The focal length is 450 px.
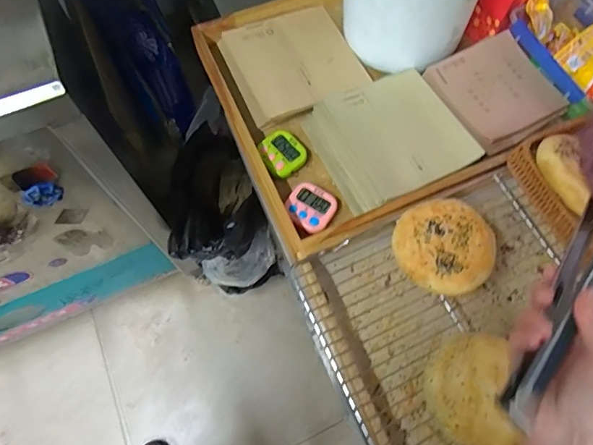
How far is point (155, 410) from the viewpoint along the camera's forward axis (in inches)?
50.47

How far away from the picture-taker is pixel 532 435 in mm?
314

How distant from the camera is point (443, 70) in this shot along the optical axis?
650mm

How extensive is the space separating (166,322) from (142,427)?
282mm

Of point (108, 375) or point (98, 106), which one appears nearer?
point (98, 106)

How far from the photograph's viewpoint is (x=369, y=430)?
47.3 centimetres

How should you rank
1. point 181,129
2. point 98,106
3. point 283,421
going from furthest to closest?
point 181,129
point 283,421
point 98,106

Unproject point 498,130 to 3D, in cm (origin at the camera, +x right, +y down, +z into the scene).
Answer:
(28.2, -12.8, 61.0)

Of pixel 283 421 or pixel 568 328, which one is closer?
pixel 568 328

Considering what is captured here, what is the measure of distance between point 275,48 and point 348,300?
0.405m

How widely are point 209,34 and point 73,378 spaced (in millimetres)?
1091

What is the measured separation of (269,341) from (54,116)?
0.904m

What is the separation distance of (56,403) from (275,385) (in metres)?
0.621

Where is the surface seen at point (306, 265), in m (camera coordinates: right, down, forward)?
(0.013, 0.051, 0.537)

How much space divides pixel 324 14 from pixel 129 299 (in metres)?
1.037

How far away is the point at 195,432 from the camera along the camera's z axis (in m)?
1.251

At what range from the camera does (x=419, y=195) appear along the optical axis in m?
0.574

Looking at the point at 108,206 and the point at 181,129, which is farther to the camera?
the point at 181,129

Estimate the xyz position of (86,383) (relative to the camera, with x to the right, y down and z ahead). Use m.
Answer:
(-0.595, 0.456, 1.312)

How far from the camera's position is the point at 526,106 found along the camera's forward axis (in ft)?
2.040

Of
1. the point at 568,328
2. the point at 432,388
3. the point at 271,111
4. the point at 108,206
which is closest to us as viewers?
the point at 568,328

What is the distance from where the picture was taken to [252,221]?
0.960 metres

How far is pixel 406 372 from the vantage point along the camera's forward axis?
503 millimetres
